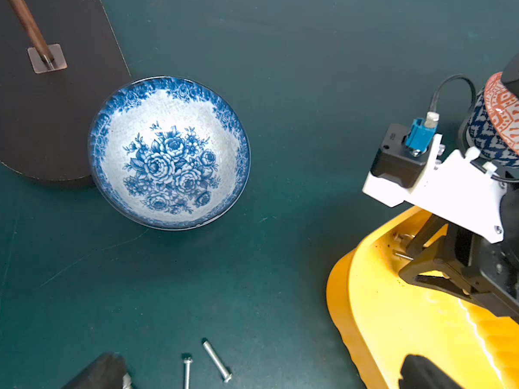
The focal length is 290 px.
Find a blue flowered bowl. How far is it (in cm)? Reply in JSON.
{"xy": [168, 137], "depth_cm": 25.7}
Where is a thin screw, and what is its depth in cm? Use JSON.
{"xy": [205, 343], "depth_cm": 23.2}
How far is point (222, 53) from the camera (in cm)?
32.0
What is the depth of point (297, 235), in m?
0.280
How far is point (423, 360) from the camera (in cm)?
8.7
